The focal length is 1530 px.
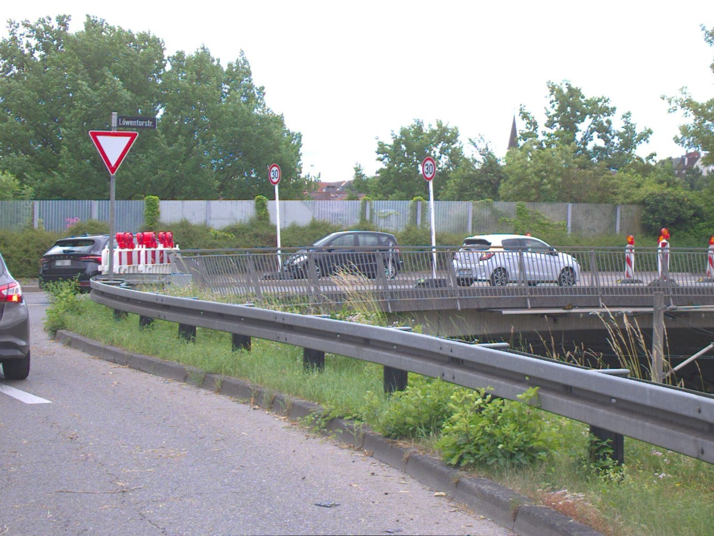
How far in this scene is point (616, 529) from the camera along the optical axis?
7463 mm

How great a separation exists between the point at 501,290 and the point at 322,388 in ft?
79.4

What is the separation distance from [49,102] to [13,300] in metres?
61.7

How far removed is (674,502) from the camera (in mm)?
8654

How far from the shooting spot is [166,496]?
30.1ft

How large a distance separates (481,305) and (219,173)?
3578cm

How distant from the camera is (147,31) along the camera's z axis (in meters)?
77.4

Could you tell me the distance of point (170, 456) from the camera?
1081 centimetres

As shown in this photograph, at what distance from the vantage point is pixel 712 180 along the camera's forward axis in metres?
63.3

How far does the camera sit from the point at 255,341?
54.5 feet

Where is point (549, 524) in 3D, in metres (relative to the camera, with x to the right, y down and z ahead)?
(0.96, 1.27, 7.62)

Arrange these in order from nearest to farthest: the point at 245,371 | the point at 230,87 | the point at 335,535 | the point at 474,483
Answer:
the point at 335,535 < the point at 474,483 < the point at 245,371 < the point at 230,87

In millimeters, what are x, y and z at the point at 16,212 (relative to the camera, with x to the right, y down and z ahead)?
(-11184, -1801, 50243)

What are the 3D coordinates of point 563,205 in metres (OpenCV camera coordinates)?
(7.73, -2.32, 57.33)

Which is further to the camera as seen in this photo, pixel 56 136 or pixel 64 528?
pixel 56 136

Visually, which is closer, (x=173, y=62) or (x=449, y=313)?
(x=449, y=313)

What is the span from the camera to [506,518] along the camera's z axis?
8196 mm

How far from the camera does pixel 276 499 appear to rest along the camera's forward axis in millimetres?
9006

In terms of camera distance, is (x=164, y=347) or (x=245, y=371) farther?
(x=164, y=347)

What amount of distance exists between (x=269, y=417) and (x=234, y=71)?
65208mm

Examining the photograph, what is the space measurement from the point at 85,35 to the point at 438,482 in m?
69.0

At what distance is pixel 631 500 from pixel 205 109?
66.5 metres

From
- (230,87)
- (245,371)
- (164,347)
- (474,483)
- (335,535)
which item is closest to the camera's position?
(335,535)
